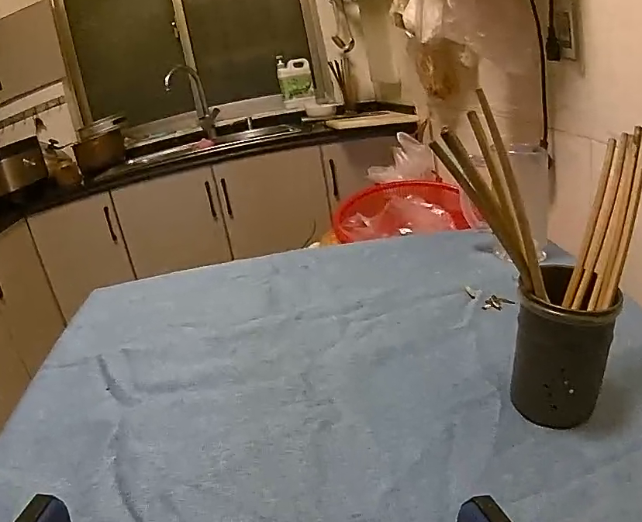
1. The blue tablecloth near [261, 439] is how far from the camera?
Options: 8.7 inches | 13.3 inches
13.3 inches
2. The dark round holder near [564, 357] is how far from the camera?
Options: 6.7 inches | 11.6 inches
11.6 inches
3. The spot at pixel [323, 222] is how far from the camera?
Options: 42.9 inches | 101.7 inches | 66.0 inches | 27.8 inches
66.0 inches
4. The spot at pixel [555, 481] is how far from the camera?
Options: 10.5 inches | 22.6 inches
10.5 inches
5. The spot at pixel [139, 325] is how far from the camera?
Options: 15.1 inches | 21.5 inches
21.5 inches
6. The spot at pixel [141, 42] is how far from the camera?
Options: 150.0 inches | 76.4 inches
76.4 inches
